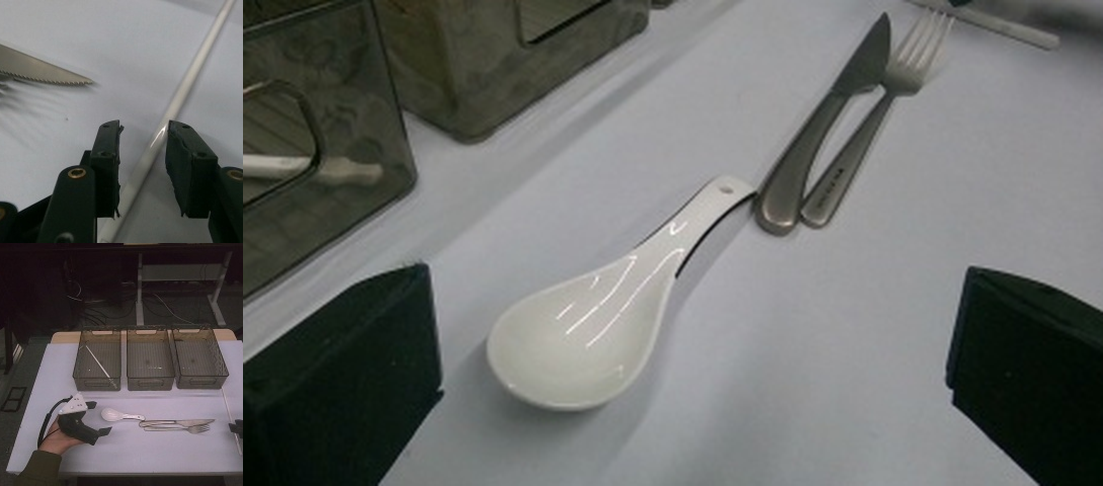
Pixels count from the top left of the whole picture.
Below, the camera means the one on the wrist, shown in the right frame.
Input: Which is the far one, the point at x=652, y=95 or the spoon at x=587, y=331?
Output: Between the point at x=652, y=95 and the spoon at x=587, y=331, the object deeper in the scene is the point at x=652, y=95.
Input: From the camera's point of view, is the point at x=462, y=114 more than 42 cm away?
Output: no
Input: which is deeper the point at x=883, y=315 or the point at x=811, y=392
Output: Checking the point at x=883, y=315 against the point at x=811, y=392, the farther from the camera turns out to be the point at x=883, y=315.
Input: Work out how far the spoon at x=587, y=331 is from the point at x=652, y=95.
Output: As the crow flies, the spoon at x=587, y=331 to the point at x=652, y=95 is 14.3 cm.
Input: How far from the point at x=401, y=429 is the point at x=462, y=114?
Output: The 3D distance between the point at x=462, y=114 and the point at x=401, y=429 comes to 17.0 cm.
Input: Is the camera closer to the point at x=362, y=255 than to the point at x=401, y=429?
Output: no
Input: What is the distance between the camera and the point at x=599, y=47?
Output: From the lens, the point at x=599, y=47 is about 27.5 cm away.
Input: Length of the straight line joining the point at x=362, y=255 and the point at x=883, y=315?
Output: The real-world distance between the point at x=362, y=255 and the point at x=883, y=315 is approximately 18.9 cm.
